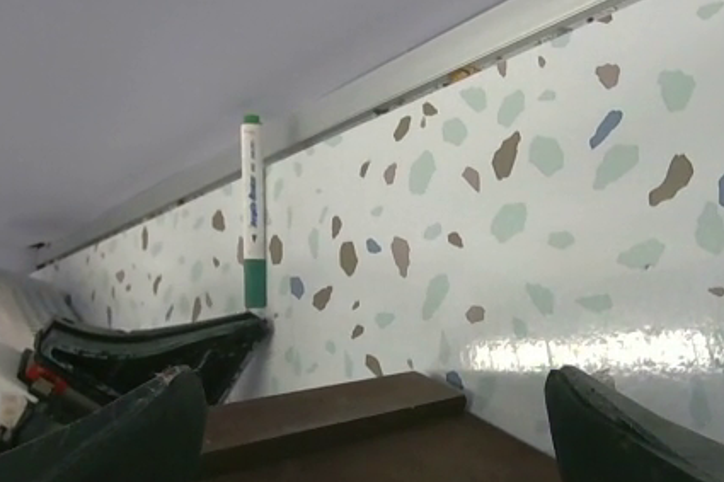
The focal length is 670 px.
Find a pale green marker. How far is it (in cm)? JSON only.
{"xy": [254, 239], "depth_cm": 42.3}
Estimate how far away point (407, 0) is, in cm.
31.2
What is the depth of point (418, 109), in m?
0.323
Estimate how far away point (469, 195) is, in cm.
29.8
